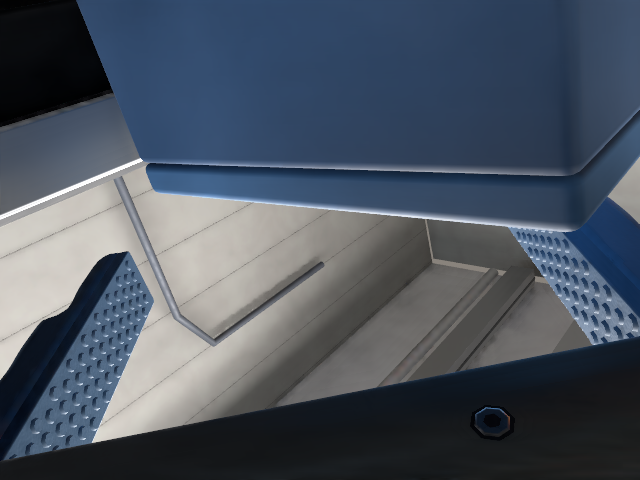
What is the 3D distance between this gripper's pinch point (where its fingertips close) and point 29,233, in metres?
3.389

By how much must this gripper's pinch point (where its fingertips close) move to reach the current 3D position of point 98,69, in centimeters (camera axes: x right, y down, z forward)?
(-8.1, -6.3, 3.7)

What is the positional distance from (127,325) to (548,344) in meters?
4.938

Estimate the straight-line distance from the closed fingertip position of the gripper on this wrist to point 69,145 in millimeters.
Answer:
85

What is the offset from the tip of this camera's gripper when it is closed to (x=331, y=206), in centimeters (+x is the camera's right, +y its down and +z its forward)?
(0.3, -0.4, -7.1)

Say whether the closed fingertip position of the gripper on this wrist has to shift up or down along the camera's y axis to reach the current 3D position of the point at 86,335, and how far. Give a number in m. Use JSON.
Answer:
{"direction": "down", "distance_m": 0.024}

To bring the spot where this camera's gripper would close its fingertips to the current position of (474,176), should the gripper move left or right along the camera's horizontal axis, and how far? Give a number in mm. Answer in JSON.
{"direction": "right", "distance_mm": 20}

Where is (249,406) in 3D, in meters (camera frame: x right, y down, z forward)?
(-0.621, 1.467, 4.471)

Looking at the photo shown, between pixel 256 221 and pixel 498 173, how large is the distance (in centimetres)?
425.1

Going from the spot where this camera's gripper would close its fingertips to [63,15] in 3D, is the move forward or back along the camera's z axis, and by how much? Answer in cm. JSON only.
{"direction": "forward", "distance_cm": 2.7}

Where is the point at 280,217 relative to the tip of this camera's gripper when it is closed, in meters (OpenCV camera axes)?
(-0.345, -0.196, 4.302)

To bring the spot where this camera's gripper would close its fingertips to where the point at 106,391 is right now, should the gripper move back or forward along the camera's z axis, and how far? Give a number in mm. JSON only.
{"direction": "back", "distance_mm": 28}

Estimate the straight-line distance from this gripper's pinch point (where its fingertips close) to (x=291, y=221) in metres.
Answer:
4.411

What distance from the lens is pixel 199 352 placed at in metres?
4.028

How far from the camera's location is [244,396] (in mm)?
4416

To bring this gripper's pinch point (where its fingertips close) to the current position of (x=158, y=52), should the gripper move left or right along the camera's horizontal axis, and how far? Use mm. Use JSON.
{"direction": "left", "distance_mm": 29}

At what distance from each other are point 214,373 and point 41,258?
1.660 m

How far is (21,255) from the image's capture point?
3.040 meters

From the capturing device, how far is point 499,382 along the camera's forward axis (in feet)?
0.201

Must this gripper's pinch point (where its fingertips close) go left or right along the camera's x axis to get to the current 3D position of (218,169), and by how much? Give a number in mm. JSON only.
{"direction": "left", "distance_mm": 19}
